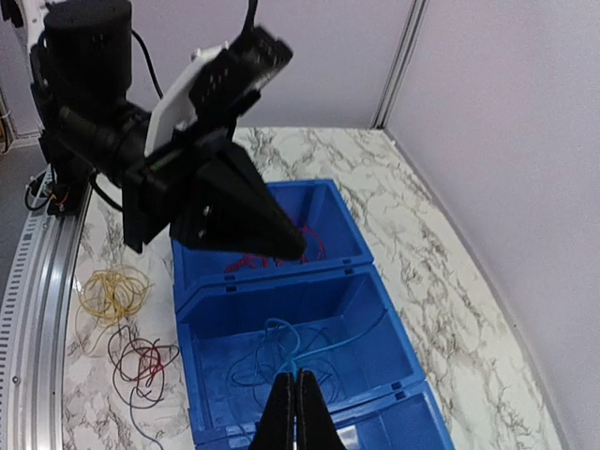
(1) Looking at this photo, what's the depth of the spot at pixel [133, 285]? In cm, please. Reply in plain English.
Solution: The spot at pixel [133, 285] sits 42.4 cm from the camera.
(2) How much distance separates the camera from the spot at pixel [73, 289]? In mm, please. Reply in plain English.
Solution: The z-distance from the camera to the spot at pixel [73, 289] is 397 mm.
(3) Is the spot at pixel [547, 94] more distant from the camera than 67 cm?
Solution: nope
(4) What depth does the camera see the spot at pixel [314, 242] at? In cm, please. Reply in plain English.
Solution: The spot at pixel [314, 242] appears at a camera distance of 50.9 cm.
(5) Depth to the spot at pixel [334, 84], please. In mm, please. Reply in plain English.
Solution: The spot at pixel [334, 84] has a depth from the camera of 789 mm.
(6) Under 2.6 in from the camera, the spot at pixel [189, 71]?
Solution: nope
